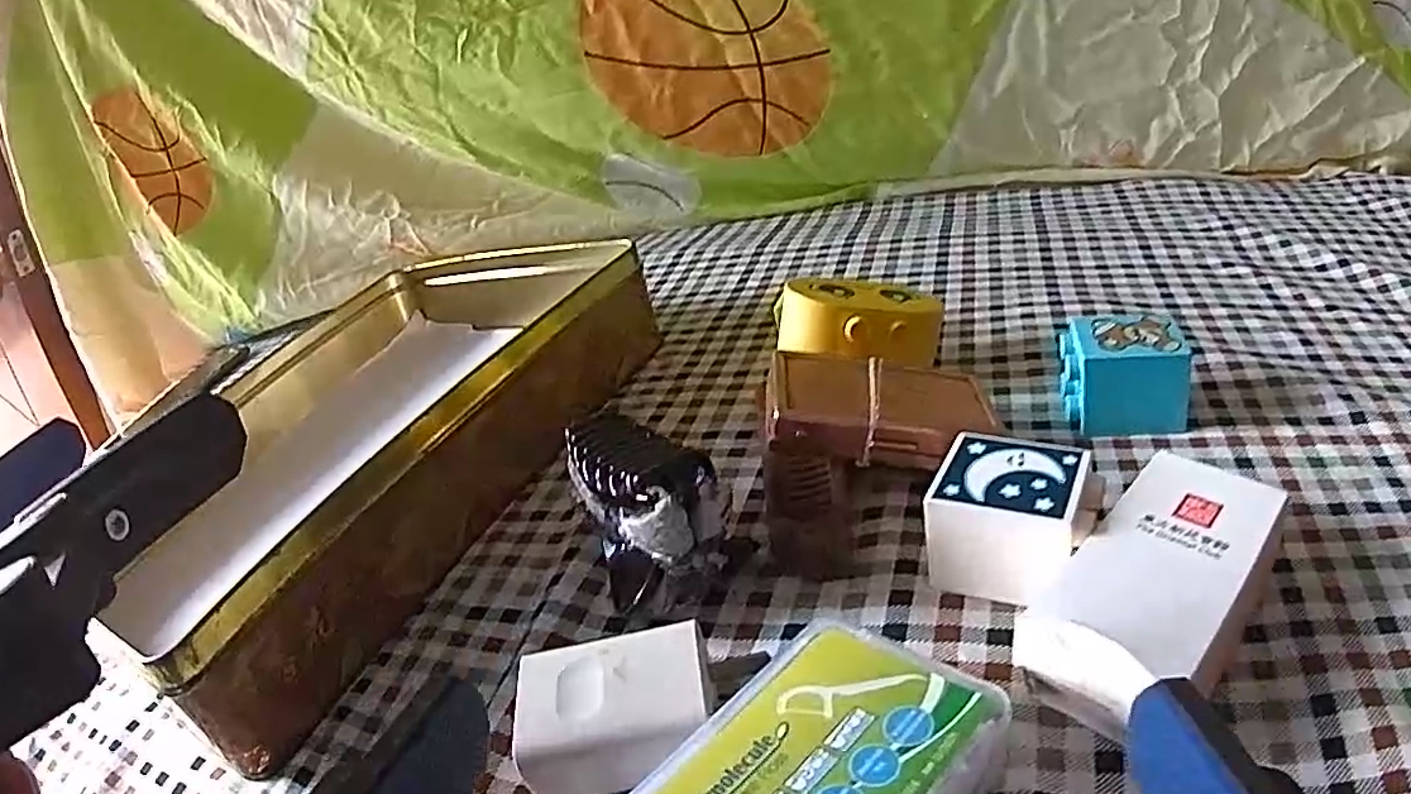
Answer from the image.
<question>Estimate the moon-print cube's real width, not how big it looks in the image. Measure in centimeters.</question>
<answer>About 4.1 centimetres</answer>
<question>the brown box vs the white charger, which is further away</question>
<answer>The brown box</answer>
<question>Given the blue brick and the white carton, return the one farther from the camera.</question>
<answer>The blue brick</answer>
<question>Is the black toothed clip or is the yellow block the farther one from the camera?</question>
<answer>The yellow block</answer>
